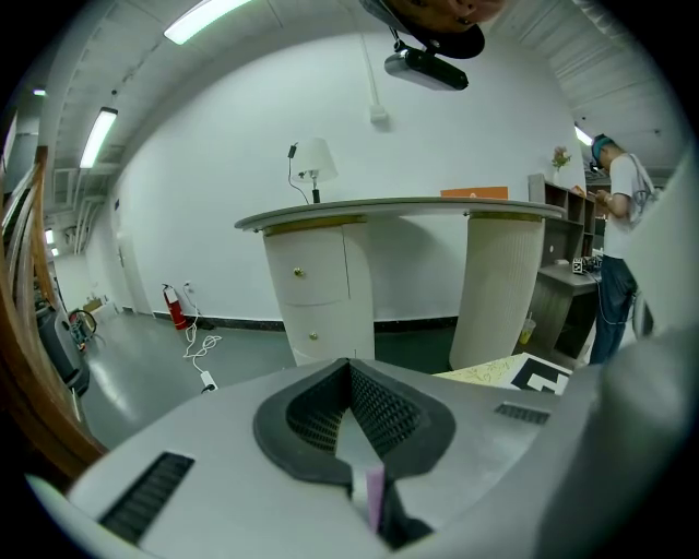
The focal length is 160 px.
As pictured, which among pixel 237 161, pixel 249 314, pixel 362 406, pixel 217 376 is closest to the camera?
pixel 362 406

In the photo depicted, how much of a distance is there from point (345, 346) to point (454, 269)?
2.577ft

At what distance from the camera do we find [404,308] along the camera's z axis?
100.8 cm

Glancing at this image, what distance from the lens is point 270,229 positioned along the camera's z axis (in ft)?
1.483

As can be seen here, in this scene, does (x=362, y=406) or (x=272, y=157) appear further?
(x=272, y=157)

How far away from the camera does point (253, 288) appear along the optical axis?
42.88 inches

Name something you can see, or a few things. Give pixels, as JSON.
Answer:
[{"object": "fire extinguisher", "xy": [176, 309]}, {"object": "person", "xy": [617, 219]}, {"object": "seat", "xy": [492, 375]}]

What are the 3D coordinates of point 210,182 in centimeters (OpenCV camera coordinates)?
(-98.1, -68.8, 87.2)

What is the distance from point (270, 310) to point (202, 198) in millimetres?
996

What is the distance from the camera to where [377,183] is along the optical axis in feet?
2.671

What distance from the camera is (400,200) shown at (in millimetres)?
353

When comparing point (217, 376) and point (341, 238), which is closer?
point (341, 238)

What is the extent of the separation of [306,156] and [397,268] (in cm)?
72.9

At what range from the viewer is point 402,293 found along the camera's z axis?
0.977m

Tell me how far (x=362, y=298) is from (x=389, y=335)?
0.604 meters

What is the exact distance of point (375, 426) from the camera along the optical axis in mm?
76

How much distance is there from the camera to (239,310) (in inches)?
46.17

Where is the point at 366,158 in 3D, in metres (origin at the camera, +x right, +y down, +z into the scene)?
(0.098, -0.653, 0.776)
